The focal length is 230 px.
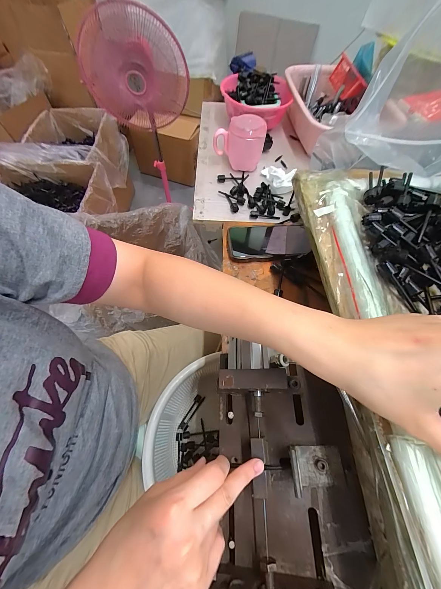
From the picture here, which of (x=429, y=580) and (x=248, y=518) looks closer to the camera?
(x=429, y=580)

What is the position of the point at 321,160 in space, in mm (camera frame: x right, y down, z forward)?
(195, -257, 447)

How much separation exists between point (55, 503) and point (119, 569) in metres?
0.13

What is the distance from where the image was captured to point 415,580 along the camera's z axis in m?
0.15

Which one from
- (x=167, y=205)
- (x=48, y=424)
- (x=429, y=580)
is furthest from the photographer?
(x=167, y=205)

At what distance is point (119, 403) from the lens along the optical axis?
0.36 meters

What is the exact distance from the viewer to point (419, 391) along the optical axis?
0.14 meters

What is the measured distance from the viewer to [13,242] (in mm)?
166

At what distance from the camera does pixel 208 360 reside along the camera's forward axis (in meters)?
0.52

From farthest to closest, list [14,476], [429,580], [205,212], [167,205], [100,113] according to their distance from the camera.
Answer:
[100,113] → [167,205] → [205,212] → [14,476] → [429,580]

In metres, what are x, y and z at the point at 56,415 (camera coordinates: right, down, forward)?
(-0.150, 0.111, 0.213)

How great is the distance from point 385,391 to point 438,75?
916 millimetres

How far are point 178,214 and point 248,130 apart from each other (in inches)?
16.48

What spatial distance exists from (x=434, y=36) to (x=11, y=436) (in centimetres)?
100.9

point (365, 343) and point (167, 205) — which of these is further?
point (167, 205)

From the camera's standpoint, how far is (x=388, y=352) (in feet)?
0.49

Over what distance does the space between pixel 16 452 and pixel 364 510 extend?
312 millimetres

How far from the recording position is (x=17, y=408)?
0.582 feet

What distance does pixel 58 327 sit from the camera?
23.5 cm

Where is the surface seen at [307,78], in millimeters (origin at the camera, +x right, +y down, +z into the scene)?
(245, -607, 653)

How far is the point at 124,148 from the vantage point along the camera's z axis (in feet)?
4.18

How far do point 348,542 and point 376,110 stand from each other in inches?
18.91

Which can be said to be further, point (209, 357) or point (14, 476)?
point (209, 357)
